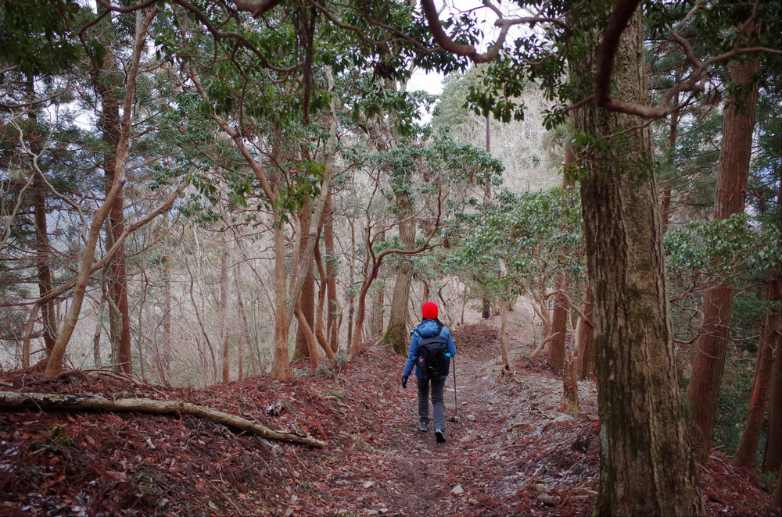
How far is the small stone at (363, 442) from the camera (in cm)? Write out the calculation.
Endpoints: (352, 434), (373, 452)
Physical size ≈ 40.1 cm
Size in pixels = sqrt((373 - 352)^2 + (452 - 434)^2) = 28 px
Focal length ≈ 440 px
Depth = focal length * physical size / size in pixels = 440 * 40.1 / 28 = 630.1 cm
